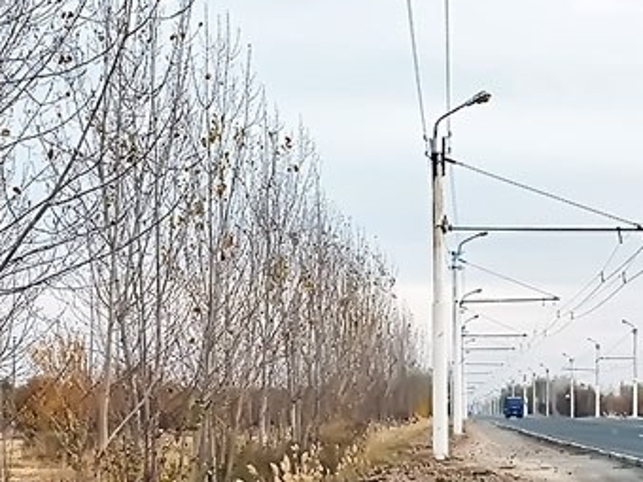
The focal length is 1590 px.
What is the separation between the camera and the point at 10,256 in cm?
757

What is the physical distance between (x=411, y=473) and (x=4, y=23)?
81.1 feet

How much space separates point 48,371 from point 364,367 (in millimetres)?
32112

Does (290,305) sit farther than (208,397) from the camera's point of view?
Yes

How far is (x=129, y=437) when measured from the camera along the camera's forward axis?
21817mm

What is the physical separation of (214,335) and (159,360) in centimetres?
263

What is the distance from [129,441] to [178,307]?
198cm

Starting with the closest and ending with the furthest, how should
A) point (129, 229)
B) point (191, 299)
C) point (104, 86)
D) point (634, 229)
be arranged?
point (104, 86), point (129, 229), point (191, 299), point (634, 229)

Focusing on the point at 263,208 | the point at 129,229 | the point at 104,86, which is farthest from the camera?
the point at 263,208

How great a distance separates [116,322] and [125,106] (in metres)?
2.74

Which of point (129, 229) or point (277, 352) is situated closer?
point (129, 229)

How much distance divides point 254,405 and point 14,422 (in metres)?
15.1

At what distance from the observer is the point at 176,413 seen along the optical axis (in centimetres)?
2305

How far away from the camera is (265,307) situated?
97.1 ft

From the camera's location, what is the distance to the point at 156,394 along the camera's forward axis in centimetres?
2147

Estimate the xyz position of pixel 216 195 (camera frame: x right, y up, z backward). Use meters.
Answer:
(-1.56, 0.67, -24.04)

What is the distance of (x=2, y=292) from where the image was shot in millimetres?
8264

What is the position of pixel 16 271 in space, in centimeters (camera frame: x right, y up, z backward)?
(-153, -16, -814)

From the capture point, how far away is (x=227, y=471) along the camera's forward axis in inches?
1146

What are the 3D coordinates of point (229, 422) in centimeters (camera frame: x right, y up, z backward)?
(-164, -325, -2857)

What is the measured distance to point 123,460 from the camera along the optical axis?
70.3 feet

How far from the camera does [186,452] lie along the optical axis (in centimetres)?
2435
